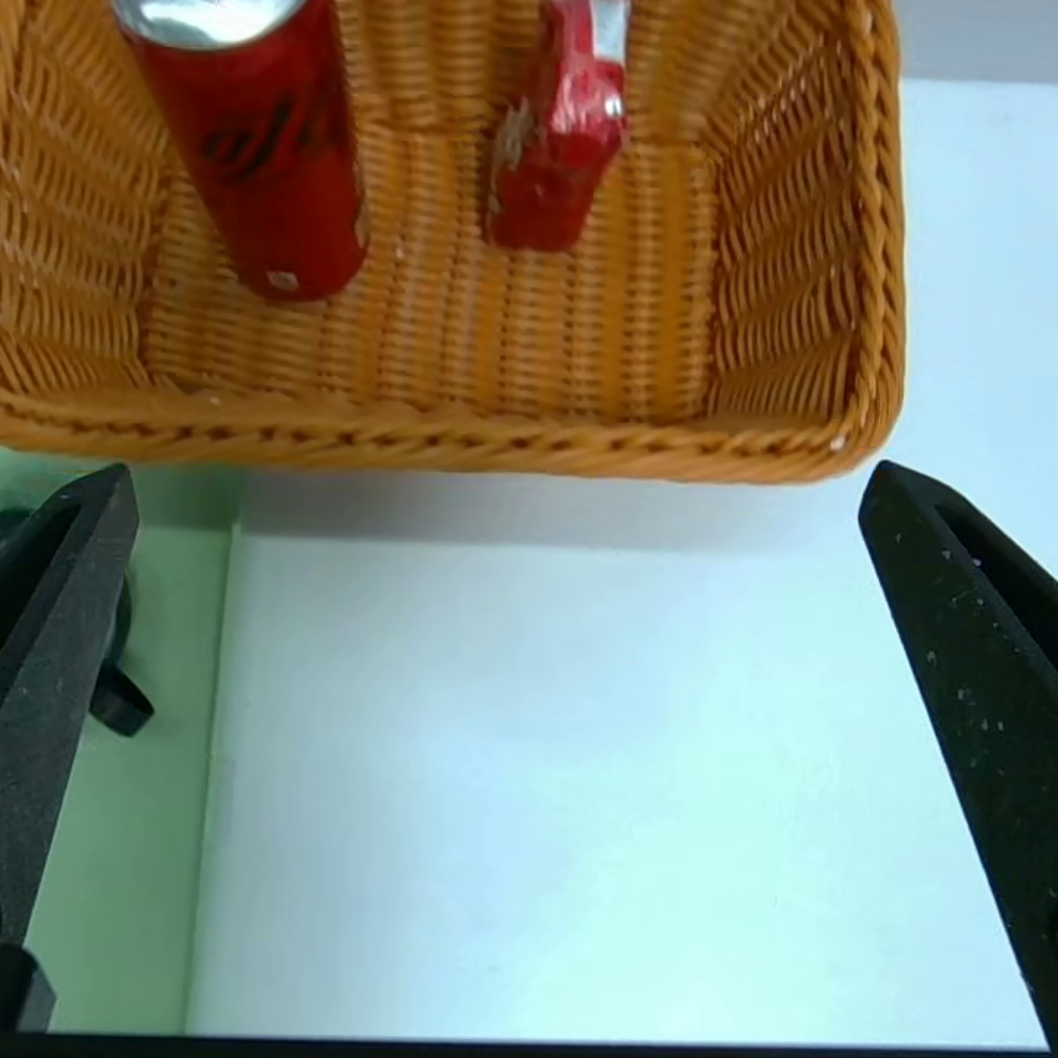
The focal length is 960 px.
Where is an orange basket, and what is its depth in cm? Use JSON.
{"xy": [676, 350], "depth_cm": 36.9}
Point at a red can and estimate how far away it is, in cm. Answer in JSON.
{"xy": [238, 56], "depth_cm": 23.6}
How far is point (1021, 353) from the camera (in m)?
0.391
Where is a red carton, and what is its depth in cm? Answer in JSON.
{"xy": [565, 122], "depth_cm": 28.3}
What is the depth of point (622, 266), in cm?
37.8
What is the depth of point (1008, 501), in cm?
37.5
